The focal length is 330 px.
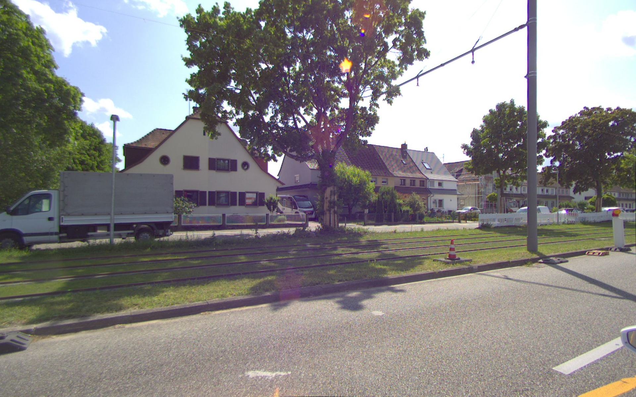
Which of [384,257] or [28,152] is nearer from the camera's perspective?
[384,257]

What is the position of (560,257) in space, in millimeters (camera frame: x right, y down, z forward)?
(7076, 1607, 9611)

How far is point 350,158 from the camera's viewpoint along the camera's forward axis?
42851mm

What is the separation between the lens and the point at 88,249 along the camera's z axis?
416 inches

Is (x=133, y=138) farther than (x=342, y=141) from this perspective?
Yes

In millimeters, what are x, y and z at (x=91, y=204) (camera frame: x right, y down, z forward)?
(-8541, 119, 12179)

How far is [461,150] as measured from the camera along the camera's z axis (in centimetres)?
2721

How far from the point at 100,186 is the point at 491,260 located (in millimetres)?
13568

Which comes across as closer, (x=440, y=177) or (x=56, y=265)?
(x=56, y=265)

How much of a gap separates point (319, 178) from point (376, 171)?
25526 millimetres

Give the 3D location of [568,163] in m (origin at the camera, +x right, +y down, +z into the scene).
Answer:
(25.58, -3.69, 33.66)

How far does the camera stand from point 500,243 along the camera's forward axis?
12.7 metres

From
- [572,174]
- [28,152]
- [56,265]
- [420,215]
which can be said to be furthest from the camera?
[572,174]

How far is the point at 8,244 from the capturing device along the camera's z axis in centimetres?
1084

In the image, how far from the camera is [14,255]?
9602 millimetres

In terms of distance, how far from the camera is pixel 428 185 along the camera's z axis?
47698 millimetres

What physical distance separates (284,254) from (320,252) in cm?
114

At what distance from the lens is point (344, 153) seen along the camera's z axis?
42.7 meters

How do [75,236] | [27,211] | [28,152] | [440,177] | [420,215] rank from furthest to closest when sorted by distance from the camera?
[440,177]
[420,215]
[28,152]
[75,236]
[27,211]

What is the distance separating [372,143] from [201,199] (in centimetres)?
2825

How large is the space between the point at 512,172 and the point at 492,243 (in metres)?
17.3

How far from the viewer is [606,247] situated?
1214 centimetres

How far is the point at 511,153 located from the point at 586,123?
16.1 metres
